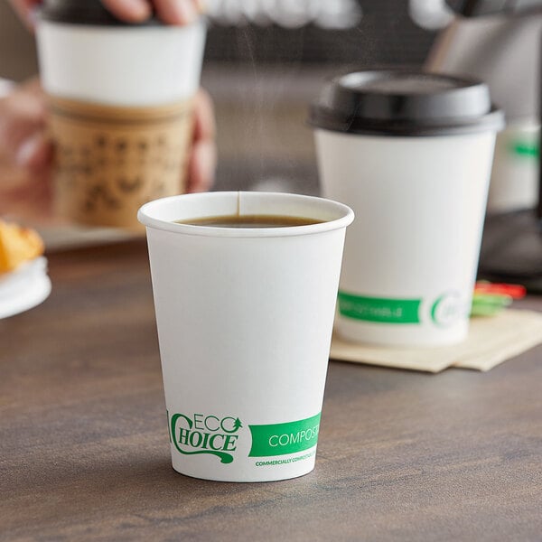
> How much distance separates the camera from the black plastic lid located at [405, 104] in centimeters?
74 centimeters
> Distance of the cup rim from camera < 26 centimeters?
Nope
> What distance is the white paper cup located at [244, 331] from the camera at in centimeters?
58 centimeters
> Tell me how far into the scene the paper cup with black lid located at [407, 200] sits, measured from the camera. Measure in centimeters.
75 centimeters
